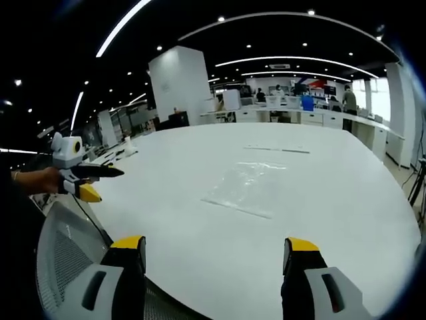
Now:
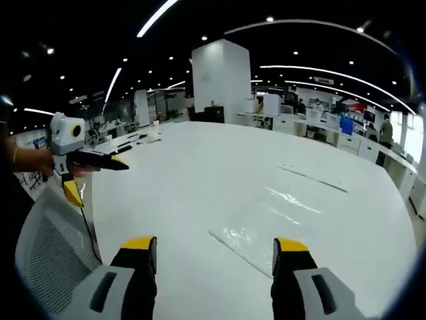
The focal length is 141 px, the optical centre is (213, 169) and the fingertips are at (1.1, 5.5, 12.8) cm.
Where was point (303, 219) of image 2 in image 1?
[276, 181]
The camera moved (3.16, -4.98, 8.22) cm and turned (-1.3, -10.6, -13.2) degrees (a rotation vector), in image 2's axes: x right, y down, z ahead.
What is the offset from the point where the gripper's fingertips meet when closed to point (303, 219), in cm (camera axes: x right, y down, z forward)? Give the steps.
Match in image 1: (276, 181)
Lens distortion: too large to triangulate
Depth ≈ 25.1 cm
Right of the camera ≈ 20.0 cm
Down from the camera ≈ 11.1 cm
Offset = (right, down, depth) - fingertips = (20.0, 11.1, 25.1) - (1.1, 5.5, 12.8) = (18.9, 5.6, 12.3) cm
Between the fingers? no
